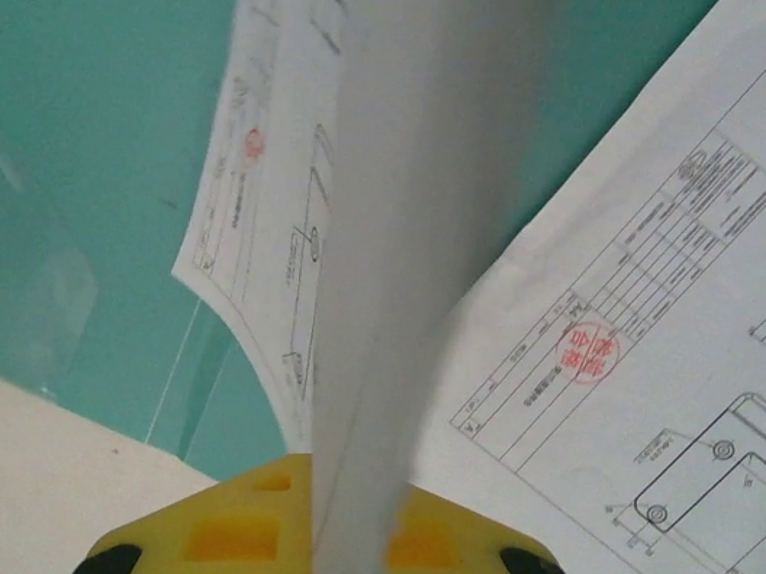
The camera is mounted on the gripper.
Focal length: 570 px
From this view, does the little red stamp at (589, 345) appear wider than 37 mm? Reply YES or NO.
NO
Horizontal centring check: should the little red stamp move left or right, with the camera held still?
left
